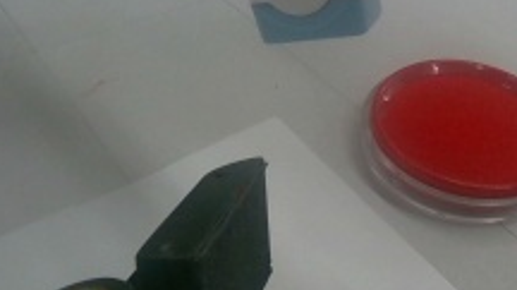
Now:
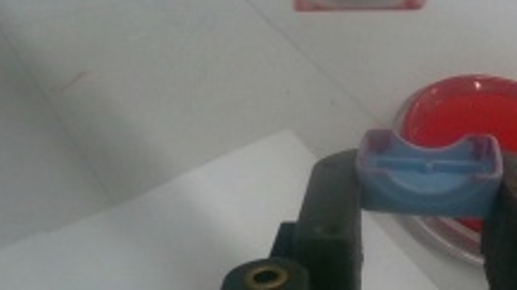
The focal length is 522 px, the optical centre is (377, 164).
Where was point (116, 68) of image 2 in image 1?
[129, 75]
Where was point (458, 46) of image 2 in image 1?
[431, 38]
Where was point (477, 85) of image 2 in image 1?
[436, 68]
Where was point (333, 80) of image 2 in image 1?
[316, 74]
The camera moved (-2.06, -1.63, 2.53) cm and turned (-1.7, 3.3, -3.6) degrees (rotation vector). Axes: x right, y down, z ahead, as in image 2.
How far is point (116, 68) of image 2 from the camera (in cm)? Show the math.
Match in image 1: (129, 75)
Lens distortion: small
With the camera's turn undone = (129, 75) rotated by (1.7, -3.3, 3.6) degrees = (96, 39)
Parallax in y = 39 - 68 = -29 px
Pixels from centre = 39 - 164 = -125 px
Depth = (focal length * move down - pixels from centre * move ahead) / parallax = (522 * (-1.63) - (-125) * 2.53) / (-29) = (-850.86 - (-316.25)) / (-29) = -534.61 / (-29) = 18.4 cm
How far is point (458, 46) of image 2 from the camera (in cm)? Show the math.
Match in image 1: (431, 38)
Lens distortion: small
With the camera's turn undone = (431, 38) rotated by (1.7, -3.3, 3.6) degrees = (409, 25)
Parallax in x = 409 - 458 = -49 px
Pixels from centre = 409 - 377 = 32 px
Depth = (focal length * move right - pixels from centre * move ahead) / parallax = (522 * (-2.06) - 32 * 2.53) / (-49) = (-1075.32 - 80.96) / (-49) = -1156.28 / (-49) = 23.6 cm
